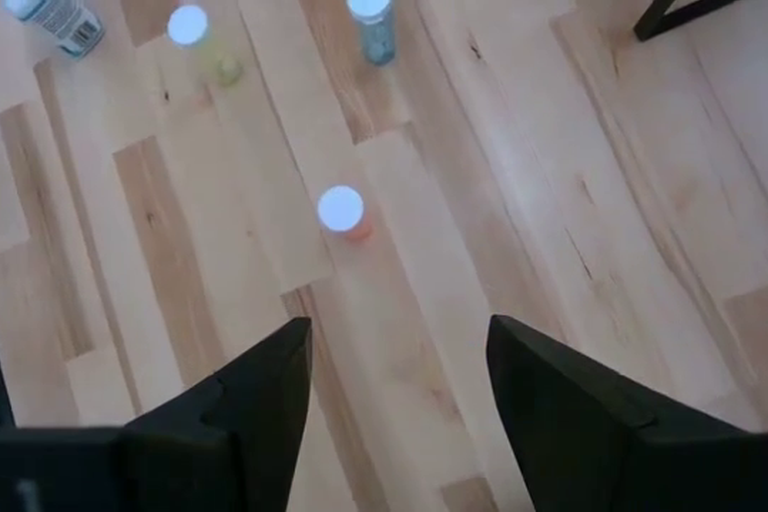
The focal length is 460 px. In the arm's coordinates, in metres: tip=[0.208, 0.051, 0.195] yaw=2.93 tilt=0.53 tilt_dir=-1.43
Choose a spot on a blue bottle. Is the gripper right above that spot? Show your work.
Blue bottle: at (378, 40)
Going straight down, the gripper lands at: (436, 327)
Offset right in the image ≈ -0.032 m
Offset up in the image ≈ 0.187 m
Image right, in the arm's axes = (cos(yaw), sin(yaw)) = (cos(2.93), sin(2.93)) = (-0.978, 0.210)
Image up, in the arm's axes = (-sin(yaw), cos(yaw)) = (-0.210, -0.978)
Move = offset right * image right + offset up * image up = -0.032 * (-0.978, 0.210) + 0.187 * (-0.210, -0.978) = (-0.008, -0.190) m
Goal = tip + move = (0.208, 0.051) + (-0.008, -0.190) = (0.200, -0.139) m
Length of the move = sqrt((-0.008)^2 + (-0.190)^2) = 0.190 m
Lined up (within 0.02 m)? 0.190 >= 0.02, so no
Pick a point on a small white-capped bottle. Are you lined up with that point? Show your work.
Small white-capped bottle: at (77, 39)
Going straight down, the gripper lands at: (436, 327)
Offset right in the image ≈ -0.269 m
Offset up in the image ≈ 0.222 m
Image right, in the arm's axes = (cos(yaw), sin(yaw)) = (cos(2.93), sin(2.93)) = (-0.978, 0.210)
Image up, in the arm's axes = (-sin(yaw), cos(yaw)) = (-0.210, -0.978)
Move = offset right * image right + offset up * image up = -0.269 * (-0.978, 0.210) + 0.222 * (-0.210, -0.978) = (0.216, -0.274) m
Goal = tip + move = (0.208, 0.051) + (0.216, -0.274) = (0.424, -0.223) m
Length of the move = sqrt(0.216^2 + (-0.274)^2) = 0.349 m
Lined up (within 0.02 m)? 0.349 >= 0.02, so no
